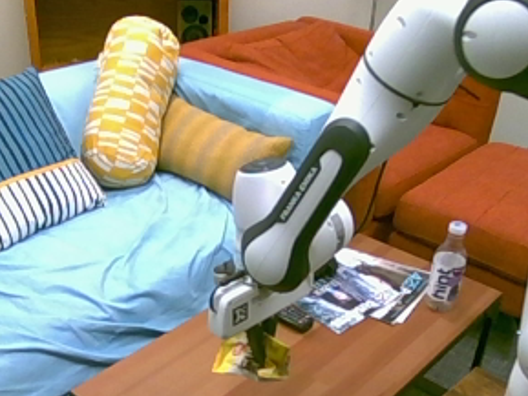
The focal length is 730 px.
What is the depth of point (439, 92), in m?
0.78
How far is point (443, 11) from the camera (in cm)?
73.0
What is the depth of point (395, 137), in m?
0.81
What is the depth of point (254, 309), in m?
1.10
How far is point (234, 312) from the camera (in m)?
1.07
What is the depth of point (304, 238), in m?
0.88
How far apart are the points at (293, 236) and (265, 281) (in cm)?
7.6
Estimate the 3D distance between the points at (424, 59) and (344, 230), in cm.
27.0
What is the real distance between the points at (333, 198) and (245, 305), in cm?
28.6
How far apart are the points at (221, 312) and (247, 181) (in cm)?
19.4
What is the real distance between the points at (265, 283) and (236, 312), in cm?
14.9
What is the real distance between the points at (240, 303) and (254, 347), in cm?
11.7
